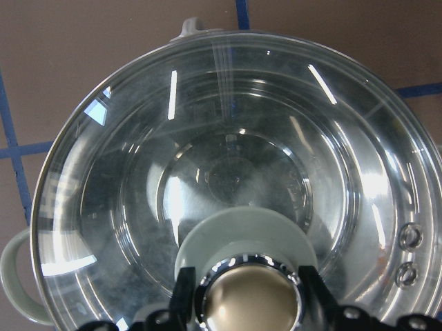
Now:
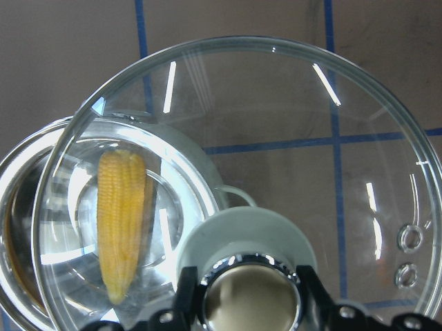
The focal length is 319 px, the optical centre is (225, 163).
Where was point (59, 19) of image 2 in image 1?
out of view
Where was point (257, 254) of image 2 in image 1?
moved
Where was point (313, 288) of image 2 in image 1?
on the gripper
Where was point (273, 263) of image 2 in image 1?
moved
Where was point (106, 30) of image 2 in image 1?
out of view
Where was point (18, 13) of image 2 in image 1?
out of view
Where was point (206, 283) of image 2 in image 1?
moved
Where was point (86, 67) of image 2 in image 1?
out of view
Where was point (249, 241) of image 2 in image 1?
moved
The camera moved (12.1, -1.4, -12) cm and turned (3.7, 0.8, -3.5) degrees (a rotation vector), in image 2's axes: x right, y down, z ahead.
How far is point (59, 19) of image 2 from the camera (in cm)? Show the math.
Same point in image 1: out of view, so can't triangulate
Depth by eye ≈ 41.0 cm
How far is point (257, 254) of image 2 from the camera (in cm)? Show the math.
Same point in image 1: it moved, so can't triangulate
Depth by eye ≈ 13.7 cm
